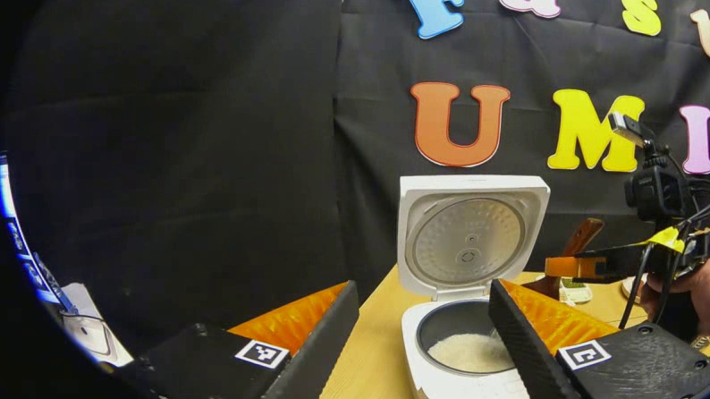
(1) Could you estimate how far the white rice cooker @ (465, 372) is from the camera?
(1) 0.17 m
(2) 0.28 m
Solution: 2
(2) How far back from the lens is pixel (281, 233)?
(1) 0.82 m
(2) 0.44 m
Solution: 1
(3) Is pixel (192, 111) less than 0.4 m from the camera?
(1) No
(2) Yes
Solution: 1
